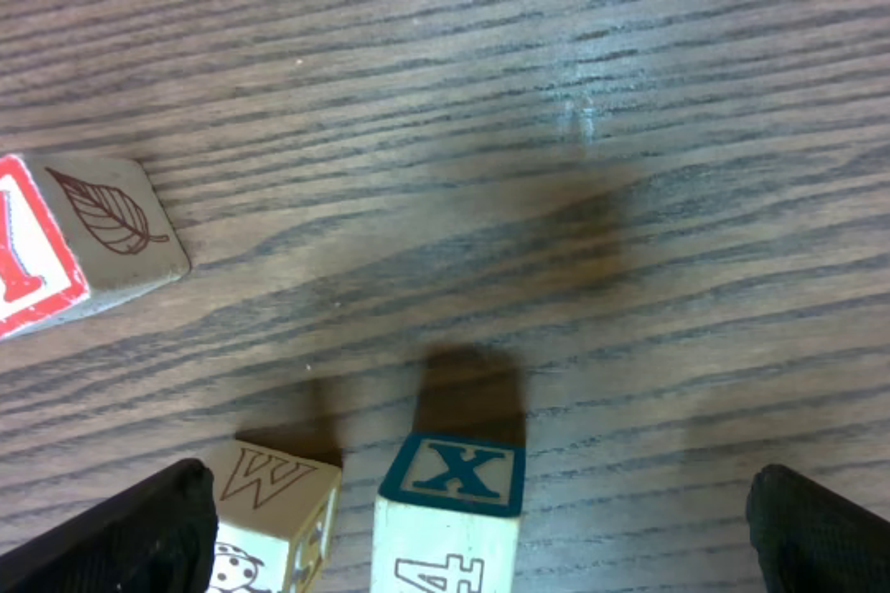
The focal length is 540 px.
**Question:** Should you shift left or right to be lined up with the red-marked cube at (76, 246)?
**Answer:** The side of the gripper that the red-marked cube at (76, 246) is on is the left.

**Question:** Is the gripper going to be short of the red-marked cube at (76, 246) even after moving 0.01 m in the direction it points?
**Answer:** Yes

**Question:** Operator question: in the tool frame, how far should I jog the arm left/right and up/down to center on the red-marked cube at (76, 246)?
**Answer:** The in-plane displacement from the gripper axis to the red-marked cube at (76, 246) amounts to 0.081 m to the left and 0.037 m up.

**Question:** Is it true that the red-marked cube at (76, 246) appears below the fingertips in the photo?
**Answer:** No.

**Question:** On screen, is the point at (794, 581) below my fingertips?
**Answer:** Yes.

